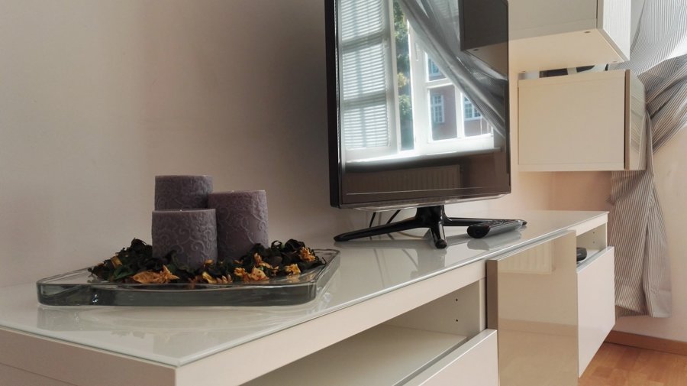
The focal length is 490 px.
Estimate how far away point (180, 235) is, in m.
0.532
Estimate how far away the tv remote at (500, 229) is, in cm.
112.6
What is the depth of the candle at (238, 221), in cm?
61.9
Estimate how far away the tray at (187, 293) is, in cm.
62.0
